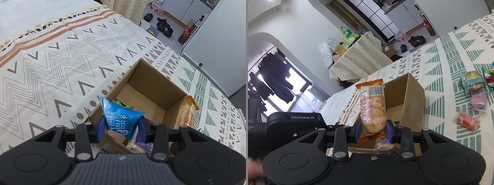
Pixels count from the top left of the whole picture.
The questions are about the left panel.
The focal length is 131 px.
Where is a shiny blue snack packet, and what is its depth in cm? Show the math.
Pixel: (122, 121)
Opposite edges: (112, 130), (121, 106)
Size in pixels = sqrt((121 - 112)^2 + (130 - 106)^2) = 26 px
True size ≈ 2.8 cm
Distance = focal length * true size / size in pixels = 131 * 2.8 / 26 = 14.1 cm
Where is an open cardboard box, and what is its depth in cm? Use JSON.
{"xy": [151, 92], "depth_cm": 35.0}
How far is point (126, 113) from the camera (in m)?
0.14
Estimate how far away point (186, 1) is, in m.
1.85
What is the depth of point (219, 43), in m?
1.13
